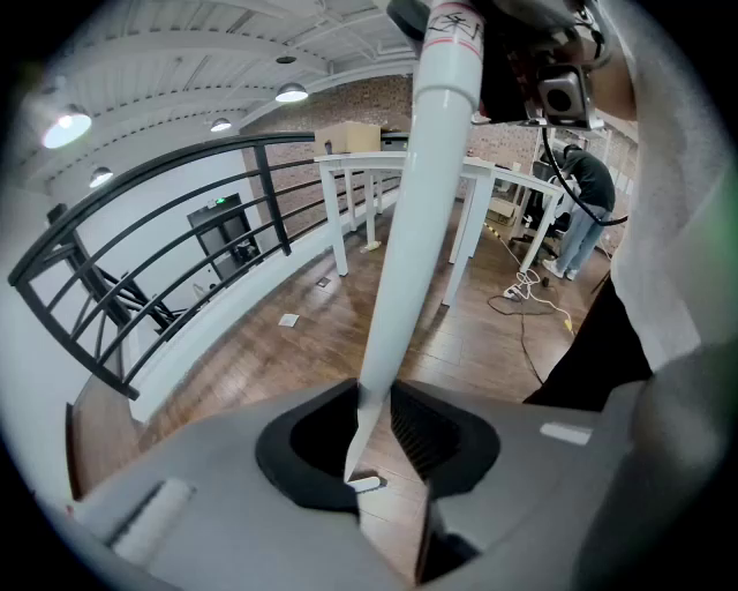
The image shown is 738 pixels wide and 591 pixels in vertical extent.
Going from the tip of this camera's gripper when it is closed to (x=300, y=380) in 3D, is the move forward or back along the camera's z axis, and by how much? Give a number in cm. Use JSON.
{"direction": "forward", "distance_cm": 58.2}

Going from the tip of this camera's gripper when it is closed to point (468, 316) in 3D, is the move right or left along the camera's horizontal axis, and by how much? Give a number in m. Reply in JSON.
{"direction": "right", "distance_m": 0.550}

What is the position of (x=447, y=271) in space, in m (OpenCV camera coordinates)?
(0.572, -0.166, 1.267)

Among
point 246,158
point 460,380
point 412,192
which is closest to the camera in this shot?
point 412,192

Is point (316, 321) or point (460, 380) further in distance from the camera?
point (316, 321)

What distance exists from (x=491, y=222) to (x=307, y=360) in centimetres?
291.2

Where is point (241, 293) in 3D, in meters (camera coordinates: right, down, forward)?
(-0.867, 0.002, 0.991)

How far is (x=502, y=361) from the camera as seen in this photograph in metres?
0.72

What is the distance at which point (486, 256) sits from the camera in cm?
144.6

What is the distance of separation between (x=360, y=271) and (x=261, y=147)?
1.08m

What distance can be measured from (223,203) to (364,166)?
6.28 metres

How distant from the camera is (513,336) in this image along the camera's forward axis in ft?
2.68

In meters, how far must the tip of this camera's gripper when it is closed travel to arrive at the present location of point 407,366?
0.71

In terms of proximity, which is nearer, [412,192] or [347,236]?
[412,192]

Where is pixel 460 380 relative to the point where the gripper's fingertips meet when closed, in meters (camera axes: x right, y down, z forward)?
(0.378, 0.330, 0.567)

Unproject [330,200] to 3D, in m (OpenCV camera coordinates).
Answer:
(-0.238, -0.520, 0.889)

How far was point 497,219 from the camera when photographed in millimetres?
2241

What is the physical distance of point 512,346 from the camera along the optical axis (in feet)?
2.53

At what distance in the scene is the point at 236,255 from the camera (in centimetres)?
524.6

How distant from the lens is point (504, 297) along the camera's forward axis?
1.05 m

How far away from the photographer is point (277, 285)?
120.2cm

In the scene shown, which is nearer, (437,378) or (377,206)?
(437,378)

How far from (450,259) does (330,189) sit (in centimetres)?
102.7

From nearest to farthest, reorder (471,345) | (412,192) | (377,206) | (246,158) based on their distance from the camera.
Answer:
(412,192), (471,345), (377,206), (246,158)

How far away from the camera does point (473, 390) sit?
635 millimetres

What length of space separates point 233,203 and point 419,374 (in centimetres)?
694.4

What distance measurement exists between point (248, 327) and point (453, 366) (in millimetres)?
1146
